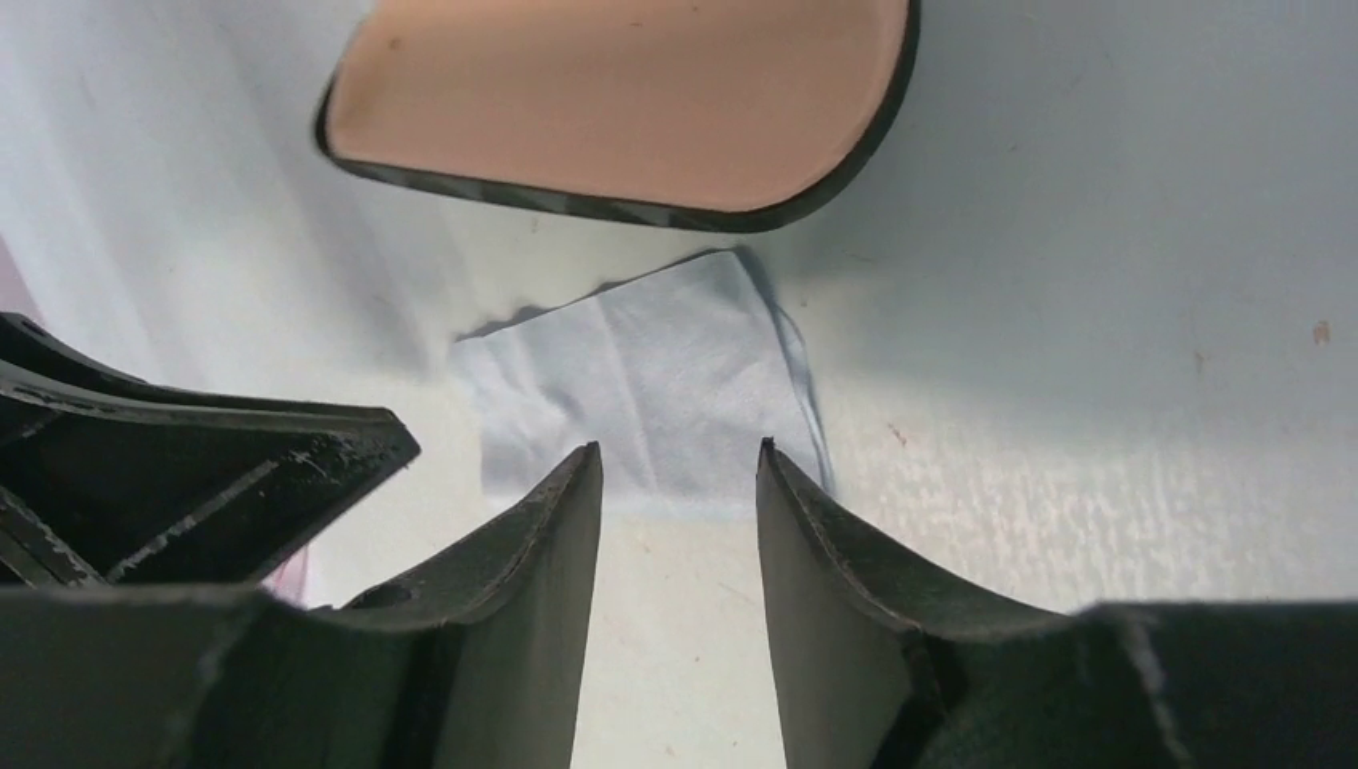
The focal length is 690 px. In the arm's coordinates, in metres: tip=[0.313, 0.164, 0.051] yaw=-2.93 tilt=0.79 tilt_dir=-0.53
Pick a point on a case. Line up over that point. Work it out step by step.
Case: pixel (623, 80)
Where the gripper would land: (768, 403)
Error right in the image ≈ -0.030 m
Error up in the image ≈ 0.077 m
Image right, in the arm's axes = (cos(yaw), sin(yaw)) = (cos(-2.93), sin(-2.93)) = (-0.978, -0.210)
Image up, in the arm's axes = (-sin(yaw), cos(yaw)) = (0.210, -0.978)
Move = error right × image right + error up × image up = -0.030 × (-0.978, -0.210) + 0.077 × (0.210, -0.978) = (0.046, -0.069) m
Goal = tip + move = (0.313, 0.164) + (0.046, -0.069) = (0.359, 0.095) m
Distance to move = √(0.046² + (-0.069)²) = 0.083 m
Lined up already (within 0.02 m)? 0.083 ≥ 0.02, so no
